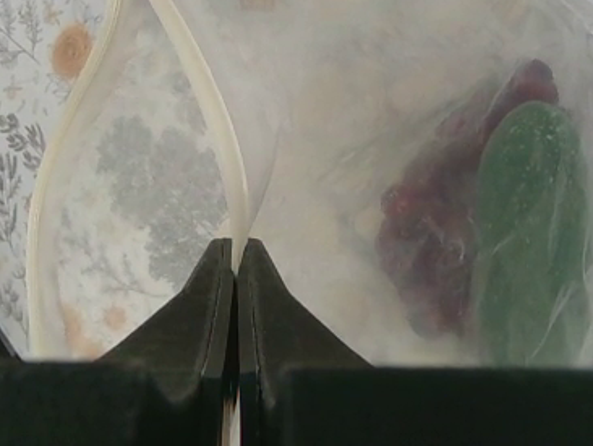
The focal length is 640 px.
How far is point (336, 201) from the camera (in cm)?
32.4
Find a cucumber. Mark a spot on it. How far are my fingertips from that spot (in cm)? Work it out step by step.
Where the fingertips would meet: pixel (237, 253), depth ~ 14.9 cm
Cucumber: pixel (532, 179), depth ~ 31.0 cm
Forward = object depth - fingertip depth = 31.0 - 14.9 = 16.1 cm
Right of the fingertips ~ 14.2 cm
Down from the fingertips ~ -1.5 cm
Straight-line distance = sqrt(forward**2 + right**2 + down**2) = sqrt(16.1**2 + 14.2**2 + (-1.5)**2) = 21.5 cm
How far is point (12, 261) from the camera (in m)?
0.539
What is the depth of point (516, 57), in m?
0.328
